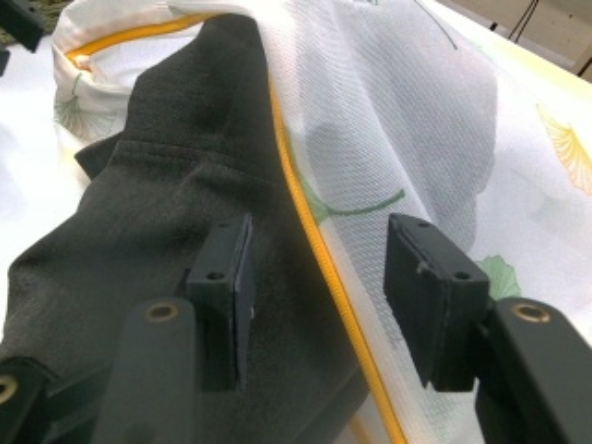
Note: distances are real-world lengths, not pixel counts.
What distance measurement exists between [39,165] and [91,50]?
0.09 meters

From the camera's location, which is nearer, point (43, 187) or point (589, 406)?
point (589, 406)

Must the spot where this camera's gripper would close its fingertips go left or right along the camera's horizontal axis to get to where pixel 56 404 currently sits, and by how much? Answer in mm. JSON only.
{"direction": "left", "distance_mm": 41}

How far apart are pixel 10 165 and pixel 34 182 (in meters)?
0.02

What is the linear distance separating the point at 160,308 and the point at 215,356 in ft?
0.05

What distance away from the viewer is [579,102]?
1.272 feet

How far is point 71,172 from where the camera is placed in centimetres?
26.2

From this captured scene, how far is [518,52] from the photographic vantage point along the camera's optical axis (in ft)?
1.45

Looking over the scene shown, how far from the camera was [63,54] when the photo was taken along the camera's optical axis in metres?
0.24

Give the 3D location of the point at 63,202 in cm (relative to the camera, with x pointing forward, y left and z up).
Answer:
(24.8, 14.6, 1.2)

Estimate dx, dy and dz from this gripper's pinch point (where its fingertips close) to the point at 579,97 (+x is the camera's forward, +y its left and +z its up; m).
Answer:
(0.281, -0.269, 0.127)

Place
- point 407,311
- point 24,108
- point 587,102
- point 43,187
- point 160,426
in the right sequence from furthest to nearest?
1. point 587,102
2. point 24,108
3. point 43,187
4. point 407,311
5. point 160,426

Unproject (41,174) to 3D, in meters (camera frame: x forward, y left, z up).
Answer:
(0.259, 0.168, 0.031)

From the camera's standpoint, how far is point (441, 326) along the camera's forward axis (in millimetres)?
74

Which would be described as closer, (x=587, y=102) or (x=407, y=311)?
(x=407, y=311)

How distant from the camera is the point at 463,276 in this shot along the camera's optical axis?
0.07m

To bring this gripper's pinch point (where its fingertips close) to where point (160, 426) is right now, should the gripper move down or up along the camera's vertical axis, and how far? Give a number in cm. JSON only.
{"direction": "down", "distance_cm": 1.8}

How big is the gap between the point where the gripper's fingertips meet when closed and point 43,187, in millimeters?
221

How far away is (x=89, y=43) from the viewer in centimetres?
23.5

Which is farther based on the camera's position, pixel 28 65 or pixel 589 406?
pixel 28 65

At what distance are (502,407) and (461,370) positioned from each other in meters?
0.01

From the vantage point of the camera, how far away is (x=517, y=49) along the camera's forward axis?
45.2cm

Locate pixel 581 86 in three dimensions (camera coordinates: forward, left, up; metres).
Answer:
(0.410, -0.288, 0.137)

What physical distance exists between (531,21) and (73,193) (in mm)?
1486

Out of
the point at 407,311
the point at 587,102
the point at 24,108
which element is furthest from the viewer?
the point at 587,102

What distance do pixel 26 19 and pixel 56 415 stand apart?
24.7 cm

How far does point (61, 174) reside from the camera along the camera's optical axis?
26.0 cm
